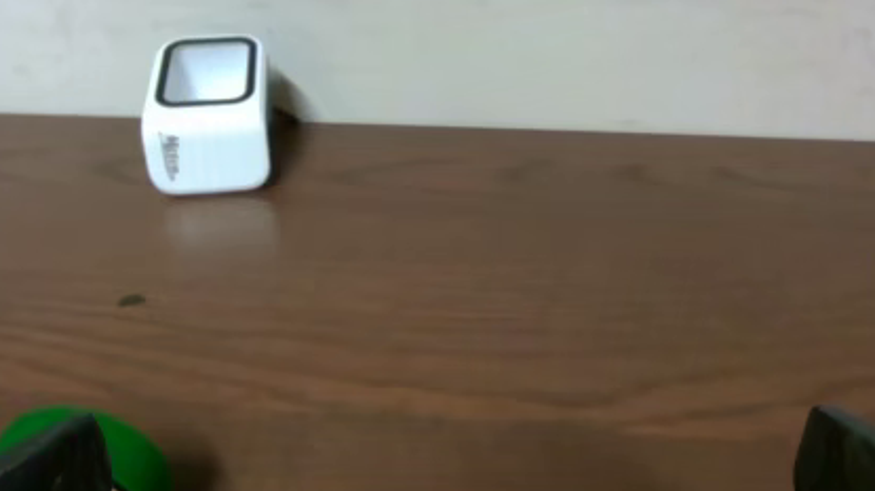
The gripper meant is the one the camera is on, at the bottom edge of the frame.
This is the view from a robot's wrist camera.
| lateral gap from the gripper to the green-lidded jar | 0.109 m to the left |
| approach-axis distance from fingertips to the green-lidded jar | 0.112 m |
